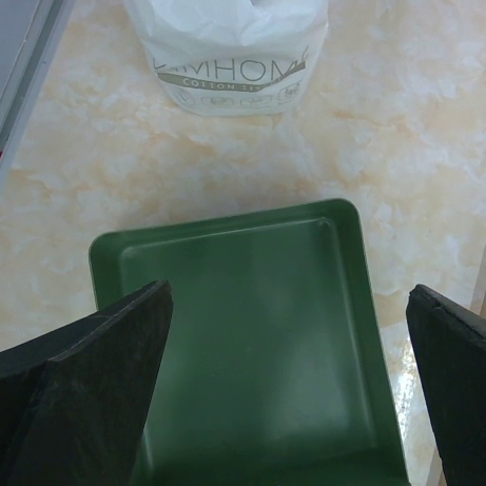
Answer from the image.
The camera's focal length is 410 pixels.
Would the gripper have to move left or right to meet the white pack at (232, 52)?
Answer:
Left
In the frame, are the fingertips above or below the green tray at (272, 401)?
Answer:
Above
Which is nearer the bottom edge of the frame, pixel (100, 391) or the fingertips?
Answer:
Pixel (100, 391)
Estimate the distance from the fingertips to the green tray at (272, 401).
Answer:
20.0 cm
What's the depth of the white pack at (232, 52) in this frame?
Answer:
24.3 cm
